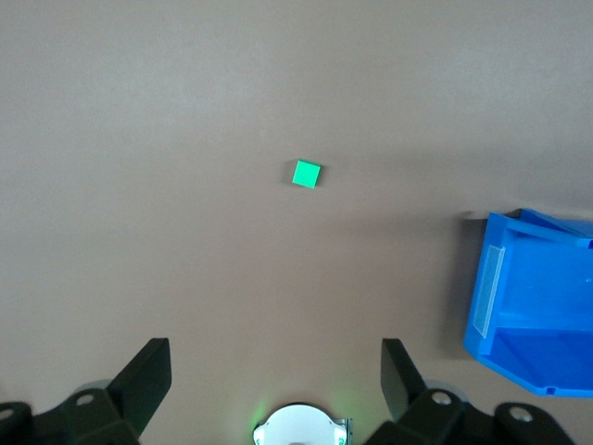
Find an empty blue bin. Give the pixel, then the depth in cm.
[533, 297], 61.4 centimeters
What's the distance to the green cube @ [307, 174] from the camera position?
The range from the camera to the green cube @ [307, 174] is 54.9 centimeters.
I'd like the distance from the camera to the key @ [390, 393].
This image doesn't seem to have a key in it.
